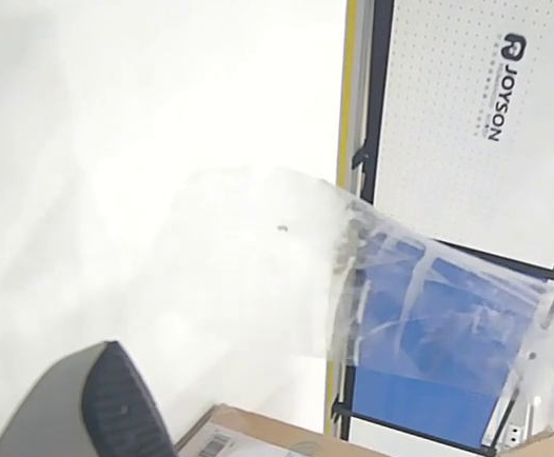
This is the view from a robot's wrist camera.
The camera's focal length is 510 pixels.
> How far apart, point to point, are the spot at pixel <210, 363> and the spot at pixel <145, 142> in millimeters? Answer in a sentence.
A straight line from the spot at pixel <210, 363> to the spot at pixel <145, 142> would be 137 mm long.
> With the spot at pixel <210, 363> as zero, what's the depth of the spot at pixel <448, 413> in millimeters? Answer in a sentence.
Depth-wise, the spot at pixel <448, 413> exceeds the spot at pixel <210, 363> by 2592 mm.
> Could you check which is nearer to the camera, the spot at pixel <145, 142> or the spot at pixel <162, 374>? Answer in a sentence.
Looking at the spot at pixel <145, 142> and the spot at pixel <162, 374>, the camera sits closer to the spot at pixel <145, 142>.
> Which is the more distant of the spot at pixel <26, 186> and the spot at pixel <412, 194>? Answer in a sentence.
Of the spot at pixel <26, 186> and the spot at pixel <412, 194>, the one farther from the camera is the spot at pixel <412, 194>.
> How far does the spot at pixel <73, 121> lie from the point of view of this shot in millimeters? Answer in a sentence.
The distance between the lens and the spot at pixel <73, 121> is 185 mm.
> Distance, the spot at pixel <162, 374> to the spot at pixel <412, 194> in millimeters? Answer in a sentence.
A straight line from the spot at pixel <162, 374> to the spot at pixel <412, 194> would be 2267 mm long.
